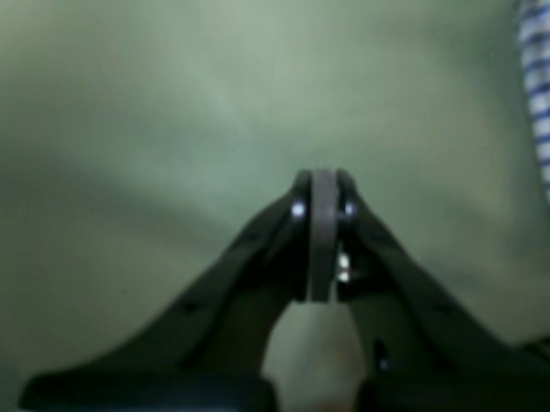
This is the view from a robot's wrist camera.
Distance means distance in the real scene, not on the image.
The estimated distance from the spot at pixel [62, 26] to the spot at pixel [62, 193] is 11.9 centimetres.
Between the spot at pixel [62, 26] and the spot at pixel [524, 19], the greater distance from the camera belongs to the spot at pixel [62, 26].
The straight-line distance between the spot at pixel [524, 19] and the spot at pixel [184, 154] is 26.4 centimetres.
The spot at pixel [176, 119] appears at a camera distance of 23.5 centimetres.
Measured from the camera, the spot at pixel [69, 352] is 25.6 centimetres away.
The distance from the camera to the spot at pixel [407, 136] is 21.7 centimetres.
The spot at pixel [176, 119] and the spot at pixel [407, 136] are 16.7 centimetres apart.
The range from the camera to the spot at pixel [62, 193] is 24.7 centimetres.
